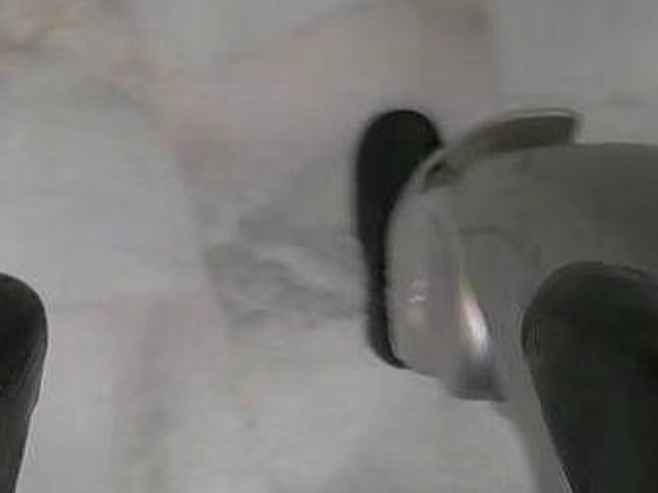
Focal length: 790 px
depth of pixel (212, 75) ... 22.8 inches
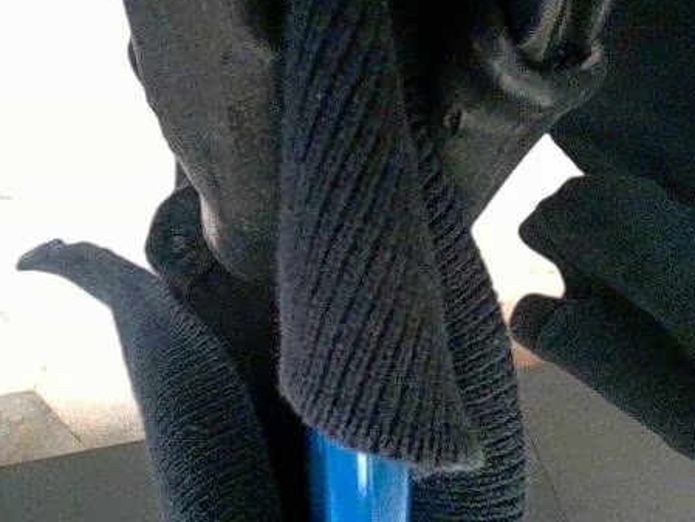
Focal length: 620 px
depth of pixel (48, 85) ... 29.1 inches
